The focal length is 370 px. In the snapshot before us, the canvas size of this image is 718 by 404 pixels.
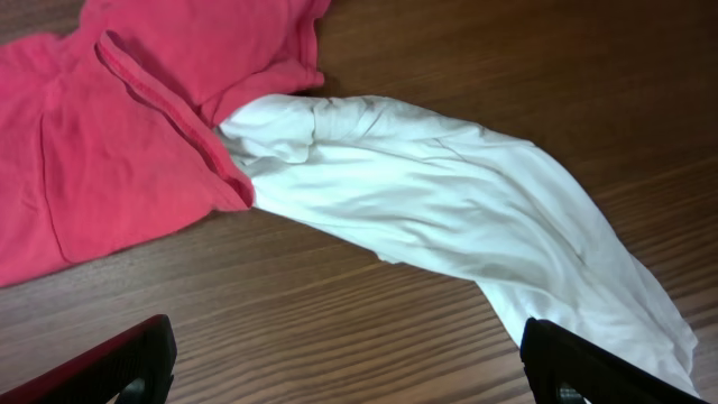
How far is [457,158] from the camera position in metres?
0.305

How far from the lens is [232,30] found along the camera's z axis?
12.15 inches

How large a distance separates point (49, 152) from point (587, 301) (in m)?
0.463

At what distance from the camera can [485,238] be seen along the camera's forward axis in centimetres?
30.6

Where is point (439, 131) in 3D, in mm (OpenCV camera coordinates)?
(70, -58, 305)

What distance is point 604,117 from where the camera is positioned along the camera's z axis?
1.047 feet

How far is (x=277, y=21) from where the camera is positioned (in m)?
0.310

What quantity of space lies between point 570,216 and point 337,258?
19.5 centimetres

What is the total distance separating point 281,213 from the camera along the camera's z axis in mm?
298

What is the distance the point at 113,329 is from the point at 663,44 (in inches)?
21.02

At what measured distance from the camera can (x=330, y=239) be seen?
0.995 feet

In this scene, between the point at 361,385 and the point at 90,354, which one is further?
the point at 361,385

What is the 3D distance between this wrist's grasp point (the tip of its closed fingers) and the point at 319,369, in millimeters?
229

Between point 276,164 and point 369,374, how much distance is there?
0.189m

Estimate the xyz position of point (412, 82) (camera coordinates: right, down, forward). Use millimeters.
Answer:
(49, -102, 314)

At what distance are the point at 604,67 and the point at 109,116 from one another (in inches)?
16.94

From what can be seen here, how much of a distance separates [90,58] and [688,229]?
532 mm

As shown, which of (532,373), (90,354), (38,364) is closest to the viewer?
(90,354)

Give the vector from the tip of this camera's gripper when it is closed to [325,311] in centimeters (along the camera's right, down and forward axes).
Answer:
(-2.4, 5.6, 20.5)

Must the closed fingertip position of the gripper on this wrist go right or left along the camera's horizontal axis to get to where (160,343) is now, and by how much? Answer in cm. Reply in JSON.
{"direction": "left", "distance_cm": 4.7}

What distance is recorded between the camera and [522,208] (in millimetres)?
299

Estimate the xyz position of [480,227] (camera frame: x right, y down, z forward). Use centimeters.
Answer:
(10.5, 2.2, 30.7)

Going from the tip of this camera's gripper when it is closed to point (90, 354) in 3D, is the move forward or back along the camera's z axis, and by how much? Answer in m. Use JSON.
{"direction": "back", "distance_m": 0.025}

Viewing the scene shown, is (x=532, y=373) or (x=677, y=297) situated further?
(x=677, y=297)

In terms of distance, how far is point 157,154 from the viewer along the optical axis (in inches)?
11.82

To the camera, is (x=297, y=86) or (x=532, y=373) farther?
(x=297, y=86)

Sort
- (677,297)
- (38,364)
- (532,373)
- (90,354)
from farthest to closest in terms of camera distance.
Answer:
(677,297) > (38,364) > (532,373) > (90,354)
